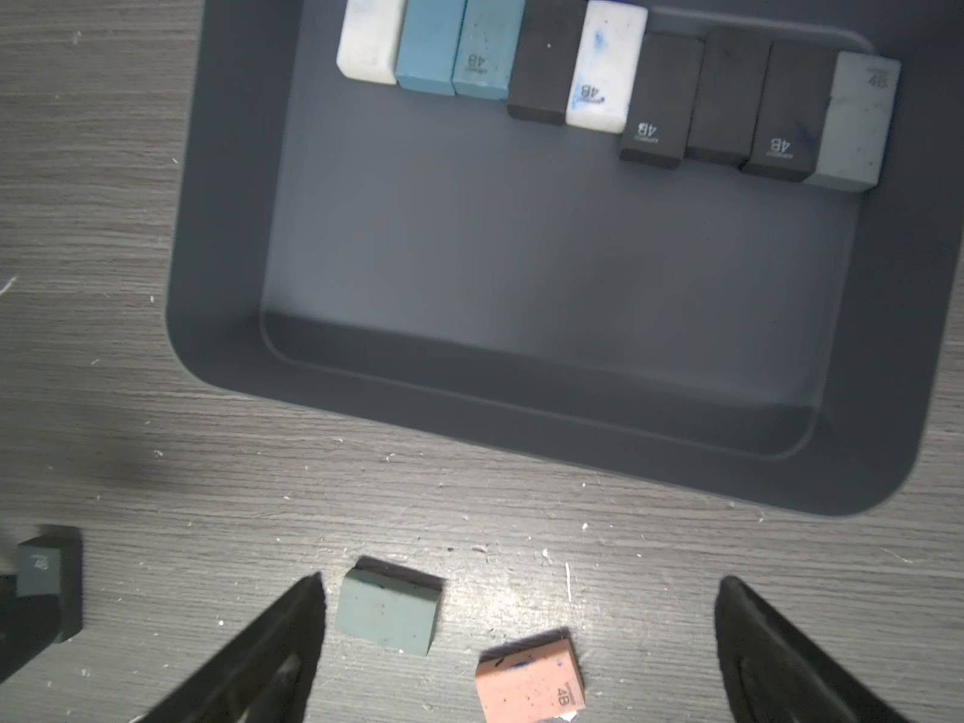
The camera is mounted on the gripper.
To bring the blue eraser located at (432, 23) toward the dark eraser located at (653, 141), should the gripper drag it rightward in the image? Yes.
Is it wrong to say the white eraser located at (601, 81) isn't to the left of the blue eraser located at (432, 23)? No.
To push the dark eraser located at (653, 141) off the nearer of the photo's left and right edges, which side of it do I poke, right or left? Left.
